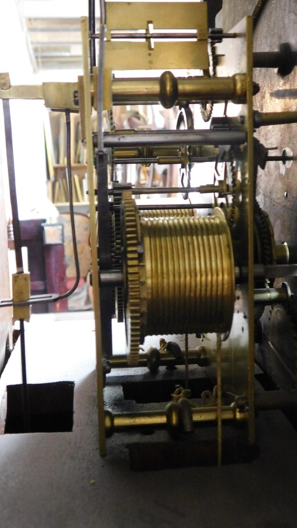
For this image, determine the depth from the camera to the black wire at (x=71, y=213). I'd say 39.4cm.
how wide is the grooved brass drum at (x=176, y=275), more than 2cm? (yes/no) Yes
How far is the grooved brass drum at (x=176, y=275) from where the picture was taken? Close to 31.9cm.
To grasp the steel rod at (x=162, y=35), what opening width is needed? 0.3cm, roughly.
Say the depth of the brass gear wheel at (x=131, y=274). Close to 31.4cm.
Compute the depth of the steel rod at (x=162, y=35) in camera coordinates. It's 37.1cm away.
